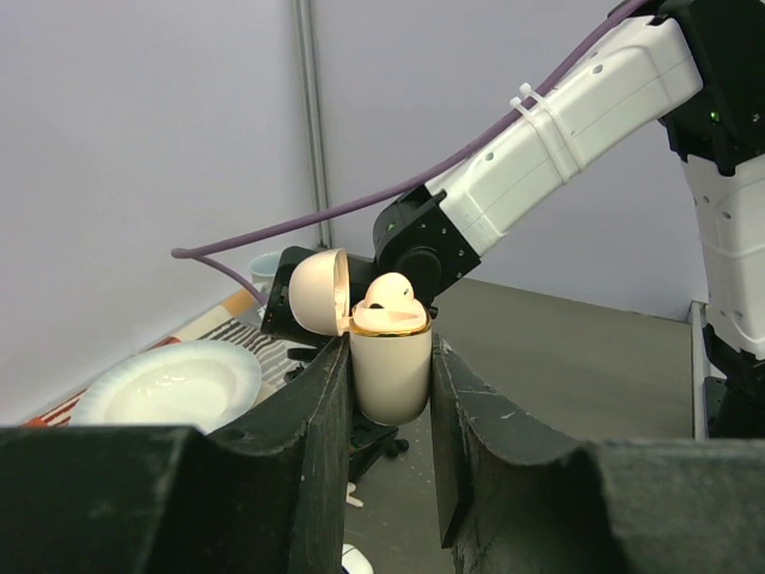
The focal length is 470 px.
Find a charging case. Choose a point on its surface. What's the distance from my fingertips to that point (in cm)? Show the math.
Where the fingertips would meet: at (391, 347), depth ≈ 14.9 cm
Charging case: at (389, 331), depth ≈ 11.7 cm
Forward = object depth - fingertip depth = 11.7 - 14.9 = -3.2 cm
Right of the fingertips ≈ -0.1 cm
Down from the fingertips ≈ -0.8 cm
Total distance = √(forward² + right² + down²) = √((-3.2)² + (-0.1)² + (-0.8)²) = 3.3 cm
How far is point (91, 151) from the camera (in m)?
0.600
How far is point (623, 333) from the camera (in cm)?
69.0
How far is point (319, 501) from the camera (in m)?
0.076
